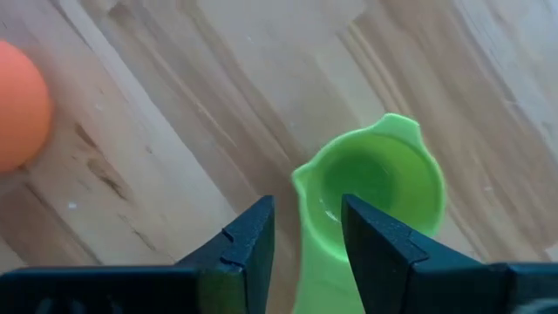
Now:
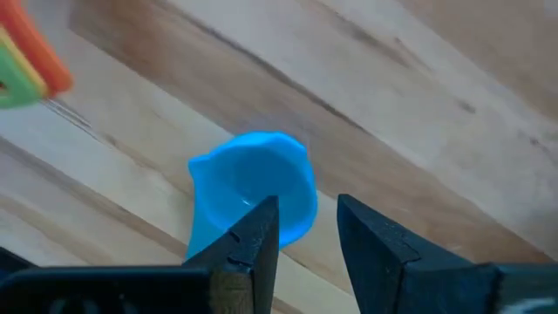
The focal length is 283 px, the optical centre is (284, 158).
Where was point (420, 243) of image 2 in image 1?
on the gripper
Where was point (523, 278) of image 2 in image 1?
on the gripper
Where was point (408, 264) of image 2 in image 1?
on the gripper
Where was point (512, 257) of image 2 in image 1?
out of view
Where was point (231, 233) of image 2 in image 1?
on the gripper
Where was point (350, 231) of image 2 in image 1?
on the gripper
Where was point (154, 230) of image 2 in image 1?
out of view
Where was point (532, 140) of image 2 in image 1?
out of view
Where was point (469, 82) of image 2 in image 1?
out of view
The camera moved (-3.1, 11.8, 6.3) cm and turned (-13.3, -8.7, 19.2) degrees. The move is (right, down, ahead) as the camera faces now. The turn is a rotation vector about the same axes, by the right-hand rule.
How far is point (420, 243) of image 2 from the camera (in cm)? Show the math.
Match in image 1: it moves with the camera, so can't triangulate
Depth by eye ~ 6.8 cm
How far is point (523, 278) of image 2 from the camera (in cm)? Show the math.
Match in image 1: it moves with the camera, so can't triangulate
Depth by eye ~ 3.5 cm
